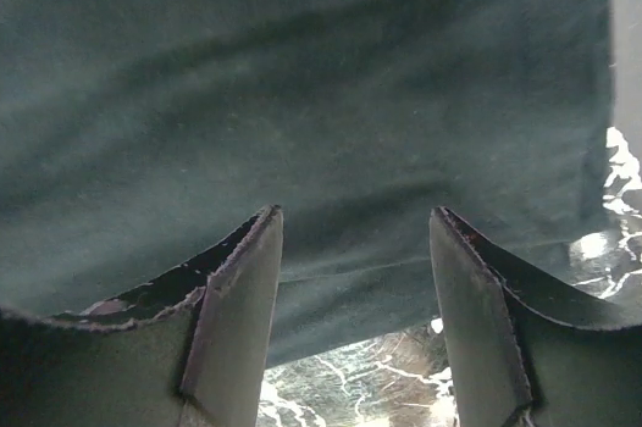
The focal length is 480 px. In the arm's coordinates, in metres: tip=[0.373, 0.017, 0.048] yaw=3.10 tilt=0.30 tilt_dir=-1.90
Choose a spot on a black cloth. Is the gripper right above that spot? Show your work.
Black cloth: at (359, 46)
Going straight down, the gripper lands at: (346, 150)
Error right in the picture ≈ 0.005 m
Error up in the picture ≈ 0.042 m
Picture right, in the arm's axes = (cos(yaw), sin(yaw)) = (cos(3.10), sin(3.10)) = (-0.999, 0.042)
Picture up, in the arm's axes = (-sin(yaw), cos(yaw)) = (-0.042, -0.999)
Move = error right × picture right + error up × picture up = 0.005 × (-0.999, 0.042) + 0.042 × (-0.042, -0.999) = (-0.007, -0.042) m
New position = tip + move = (0.373, 0.017) + (-0.007, -0.042) = (0.366, -0.025) m
Length of the move = √((-0.007)² + (-0.042)²) = 0.043 m
Lined up (within 0.02 m)? 0.043 ≥ 0.02, so no
